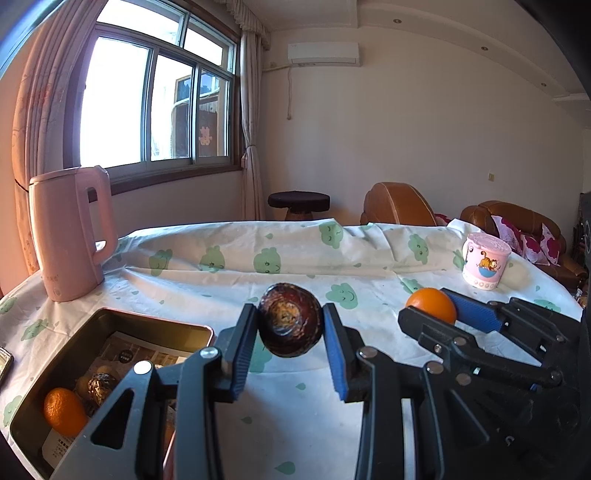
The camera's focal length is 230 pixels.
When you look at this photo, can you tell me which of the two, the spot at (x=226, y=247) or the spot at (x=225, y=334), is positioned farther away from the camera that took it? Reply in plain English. I think the spot at (x=226, y=247).
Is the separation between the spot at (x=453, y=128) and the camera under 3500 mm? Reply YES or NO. YES
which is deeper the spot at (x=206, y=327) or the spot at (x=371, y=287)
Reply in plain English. I think the spot at (x=371, y=287).
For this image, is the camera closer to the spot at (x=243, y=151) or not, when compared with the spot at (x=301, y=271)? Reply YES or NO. NO
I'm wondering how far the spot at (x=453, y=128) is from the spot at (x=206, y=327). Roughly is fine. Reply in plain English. Somewhere around 2852 mm.
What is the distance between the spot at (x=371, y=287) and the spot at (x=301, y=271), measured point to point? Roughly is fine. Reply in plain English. That's roughly 114 mm.
